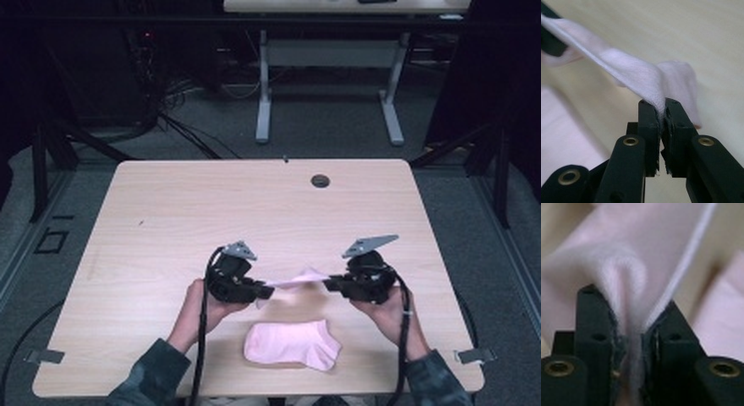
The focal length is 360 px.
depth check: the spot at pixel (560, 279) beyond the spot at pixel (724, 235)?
no
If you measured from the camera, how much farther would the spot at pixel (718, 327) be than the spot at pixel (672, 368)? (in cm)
roughly 12.3 cm
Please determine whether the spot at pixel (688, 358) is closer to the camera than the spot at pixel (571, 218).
yes
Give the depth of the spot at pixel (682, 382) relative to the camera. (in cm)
roughly 7.9 cm
